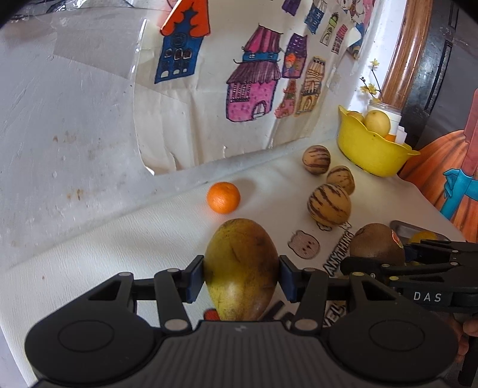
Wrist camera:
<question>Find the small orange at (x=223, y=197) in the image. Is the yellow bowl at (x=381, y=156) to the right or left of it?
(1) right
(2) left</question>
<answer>1</answer>
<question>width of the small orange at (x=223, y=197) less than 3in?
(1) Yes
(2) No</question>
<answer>1</answer>
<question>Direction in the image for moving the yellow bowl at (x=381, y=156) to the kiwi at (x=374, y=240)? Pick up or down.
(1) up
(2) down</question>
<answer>2</answer>
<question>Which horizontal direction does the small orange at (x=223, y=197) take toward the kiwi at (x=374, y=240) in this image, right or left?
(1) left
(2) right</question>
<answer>2</answer>
